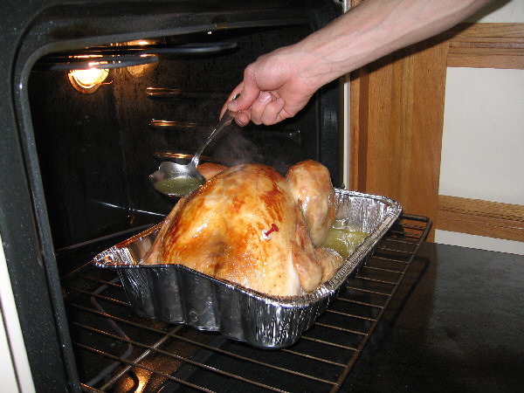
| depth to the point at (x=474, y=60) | 1.3 m. |
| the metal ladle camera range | 1.2 m. |
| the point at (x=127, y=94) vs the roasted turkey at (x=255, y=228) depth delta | 0.4 m. |
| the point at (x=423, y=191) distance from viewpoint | 1.4 m. |
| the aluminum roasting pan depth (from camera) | 0.9 m. |
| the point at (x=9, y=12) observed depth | 0.7 m. |
